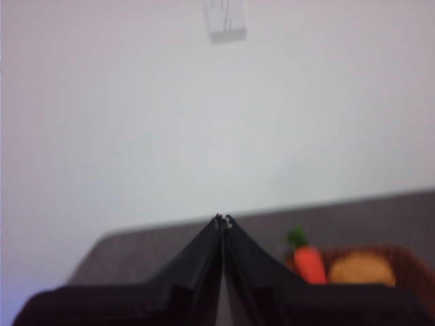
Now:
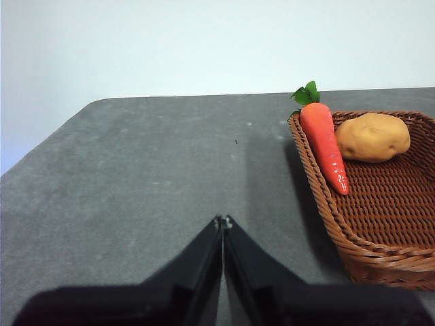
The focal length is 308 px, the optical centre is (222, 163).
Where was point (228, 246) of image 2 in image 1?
on the gripper
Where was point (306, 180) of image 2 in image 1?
out of view
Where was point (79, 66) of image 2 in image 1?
[89, 204]
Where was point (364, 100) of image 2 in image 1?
[350, 213]
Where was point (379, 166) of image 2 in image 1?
hidden
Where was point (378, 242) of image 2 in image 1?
out of view
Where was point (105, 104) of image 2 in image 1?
[112, 238]
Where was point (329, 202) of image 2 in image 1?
out of view
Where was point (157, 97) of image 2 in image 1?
[161, 223]
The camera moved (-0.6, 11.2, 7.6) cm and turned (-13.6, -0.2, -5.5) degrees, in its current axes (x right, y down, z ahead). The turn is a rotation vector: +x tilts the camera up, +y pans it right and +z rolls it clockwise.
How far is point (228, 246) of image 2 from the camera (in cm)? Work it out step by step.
Same point in image 1: it moves with the camera, so can't triangulate
Estimated depth: about 10.6 cm
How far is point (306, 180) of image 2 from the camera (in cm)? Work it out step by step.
Same point in image 1: out of view, so can't triangulate
Estimated depth: about 40.8 cm
